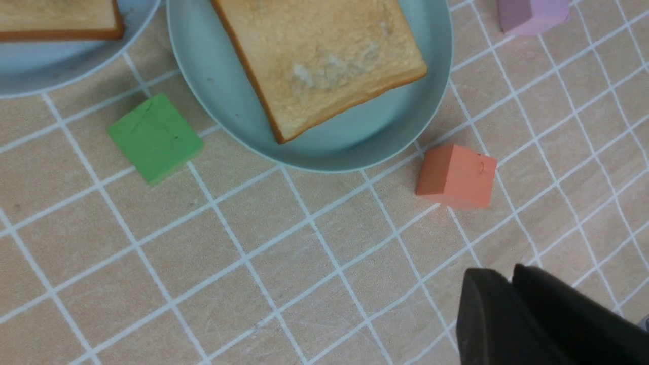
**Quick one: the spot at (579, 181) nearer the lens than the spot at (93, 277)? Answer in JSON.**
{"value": false}

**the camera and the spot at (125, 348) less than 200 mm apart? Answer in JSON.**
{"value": false}

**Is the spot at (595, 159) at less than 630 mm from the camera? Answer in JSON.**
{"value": true}

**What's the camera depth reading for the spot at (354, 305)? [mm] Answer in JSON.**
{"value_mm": 305}

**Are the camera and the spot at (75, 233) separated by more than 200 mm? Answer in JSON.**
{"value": true}

